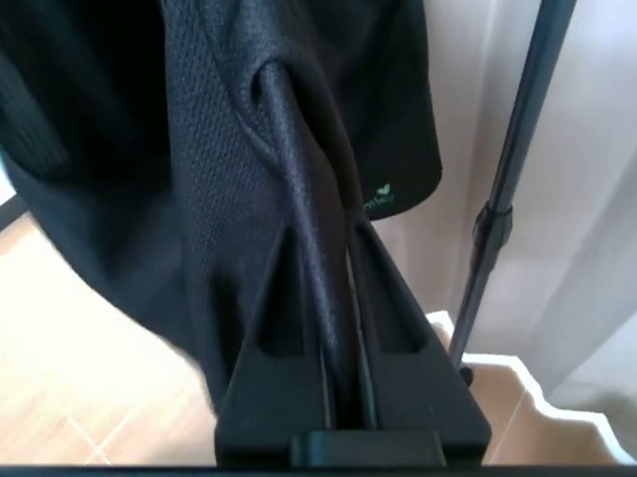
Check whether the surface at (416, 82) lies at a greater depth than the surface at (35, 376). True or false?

False.

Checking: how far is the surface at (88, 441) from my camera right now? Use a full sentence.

The z-distance from the camera to the surface at (88, 441) is 104.9 cm.

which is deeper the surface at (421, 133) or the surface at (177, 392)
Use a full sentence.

Comparing the surface at (177, 392) and the surface at (421, 133), the more distant object is the surface at (177, 392).

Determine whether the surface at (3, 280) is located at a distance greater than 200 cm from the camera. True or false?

False.

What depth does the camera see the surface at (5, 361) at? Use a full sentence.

Relative to the camera, the surface at (5, 361) sits at a depth of 120.5 cm.

